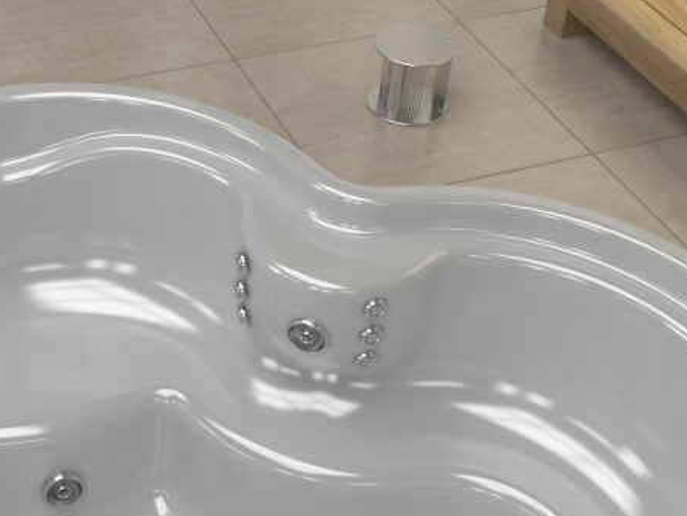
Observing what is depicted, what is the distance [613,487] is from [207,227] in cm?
86

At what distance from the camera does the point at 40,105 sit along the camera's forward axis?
250 centimetres

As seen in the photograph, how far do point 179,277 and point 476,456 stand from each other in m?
0.66

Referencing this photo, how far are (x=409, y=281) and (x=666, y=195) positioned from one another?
0.50 m

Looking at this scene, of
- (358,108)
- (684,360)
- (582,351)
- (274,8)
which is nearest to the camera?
(684,360)

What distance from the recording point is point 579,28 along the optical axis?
112 inches

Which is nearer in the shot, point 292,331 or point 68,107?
point 292,331

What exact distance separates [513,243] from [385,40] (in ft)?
1.48

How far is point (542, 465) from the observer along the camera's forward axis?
8.06 feet

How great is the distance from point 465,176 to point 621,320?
0.36 m

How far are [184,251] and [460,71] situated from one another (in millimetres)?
646

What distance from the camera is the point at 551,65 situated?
2758 millimetres

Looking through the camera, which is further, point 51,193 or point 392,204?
point 51,193

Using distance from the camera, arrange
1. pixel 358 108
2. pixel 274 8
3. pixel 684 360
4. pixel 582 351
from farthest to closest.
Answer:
pixel 274 8
pixel 358 108
pixel 582 351
pixel 684 360

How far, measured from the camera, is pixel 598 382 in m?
2.43

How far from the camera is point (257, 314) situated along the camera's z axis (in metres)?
2.38

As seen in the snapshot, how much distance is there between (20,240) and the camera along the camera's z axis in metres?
2.61

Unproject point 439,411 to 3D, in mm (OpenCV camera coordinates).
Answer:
(171, 278, 2508)

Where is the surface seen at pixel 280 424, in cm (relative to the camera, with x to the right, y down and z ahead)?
(-11, 30, 247)

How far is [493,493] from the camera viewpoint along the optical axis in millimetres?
2421

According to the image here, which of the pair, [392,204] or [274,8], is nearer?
[392,204]

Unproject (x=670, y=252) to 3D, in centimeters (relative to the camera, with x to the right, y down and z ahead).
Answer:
(53, -1, 229)

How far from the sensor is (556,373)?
2.47 meters
